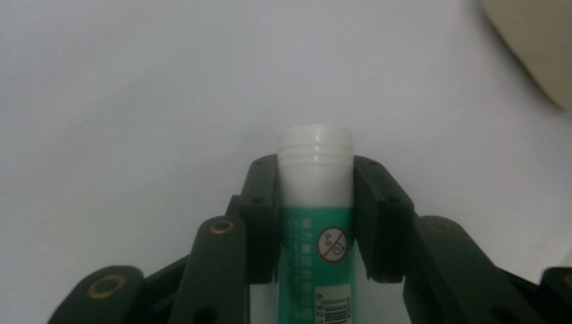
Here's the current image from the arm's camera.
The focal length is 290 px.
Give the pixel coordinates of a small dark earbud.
I can't find the small dark earbud in this picture.

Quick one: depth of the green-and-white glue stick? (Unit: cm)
7.6 cm.

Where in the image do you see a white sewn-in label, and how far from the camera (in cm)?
This photo doesn't show any white sewn-in label.

